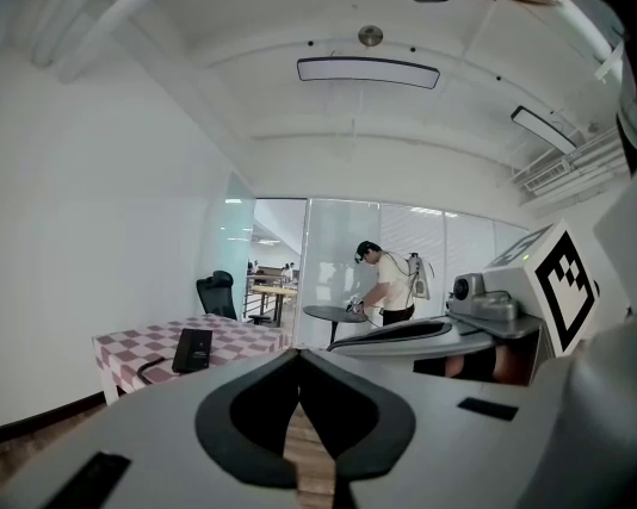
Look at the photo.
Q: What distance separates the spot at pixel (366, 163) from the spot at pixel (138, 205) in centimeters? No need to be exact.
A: approx. 296 cm
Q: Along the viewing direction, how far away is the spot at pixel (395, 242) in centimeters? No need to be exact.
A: approx. 261 cm
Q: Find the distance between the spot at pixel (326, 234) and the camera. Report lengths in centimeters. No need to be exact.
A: approx. 271 cm
